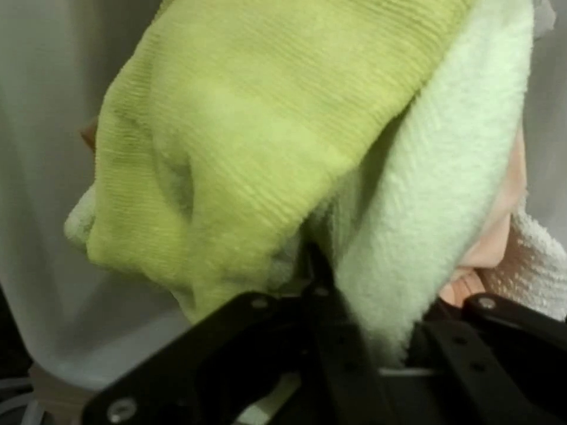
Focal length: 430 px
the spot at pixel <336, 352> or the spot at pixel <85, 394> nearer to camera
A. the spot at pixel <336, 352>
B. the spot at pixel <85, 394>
A.
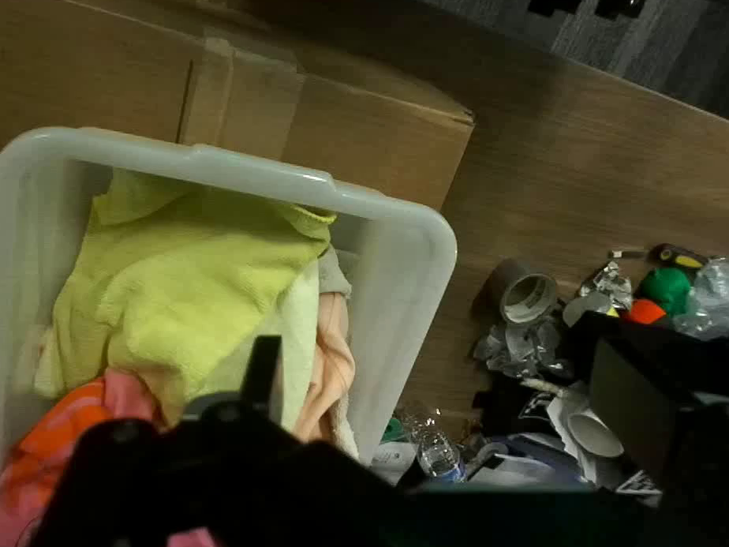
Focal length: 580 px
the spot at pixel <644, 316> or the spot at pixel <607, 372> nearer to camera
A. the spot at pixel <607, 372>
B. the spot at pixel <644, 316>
A.
